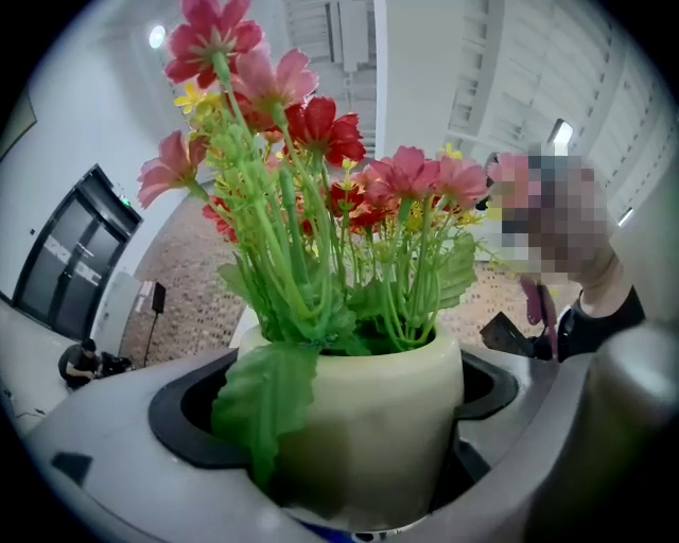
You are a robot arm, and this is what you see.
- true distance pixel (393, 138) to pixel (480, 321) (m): 1.87
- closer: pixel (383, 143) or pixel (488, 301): pixel (383, 143)
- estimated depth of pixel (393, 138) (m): 0.84
